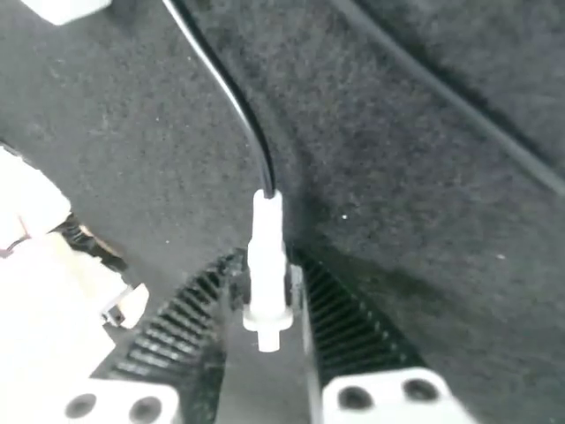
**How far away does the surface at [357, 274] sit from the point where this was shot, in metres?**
0.130

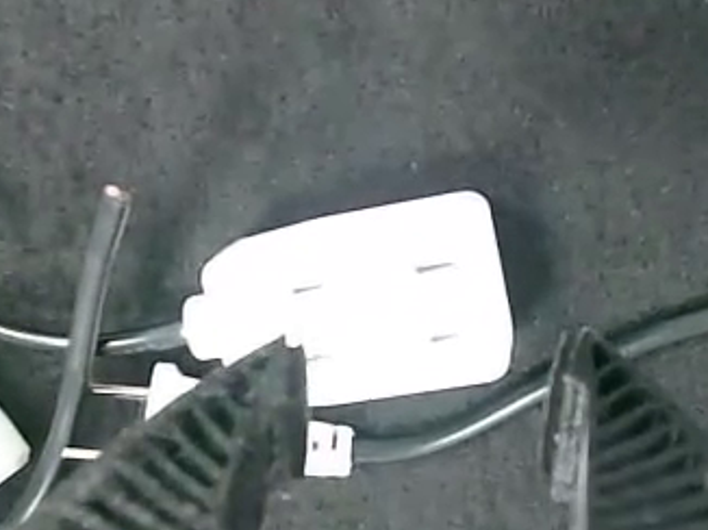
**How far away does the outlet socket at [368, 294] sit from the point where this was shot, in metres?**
0.160

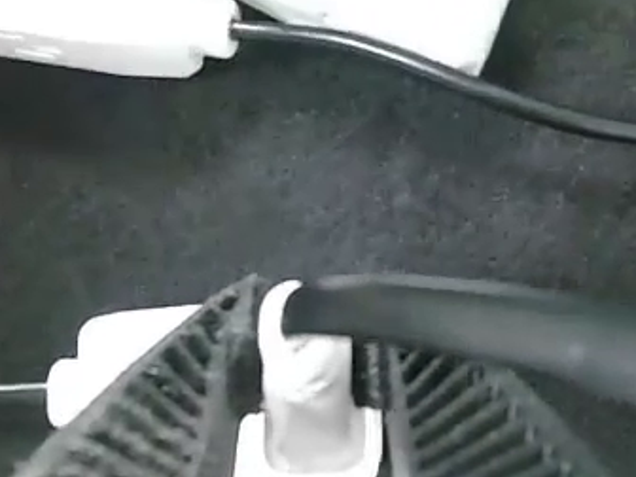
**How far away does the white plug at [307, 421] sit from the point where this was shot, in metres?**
0.118

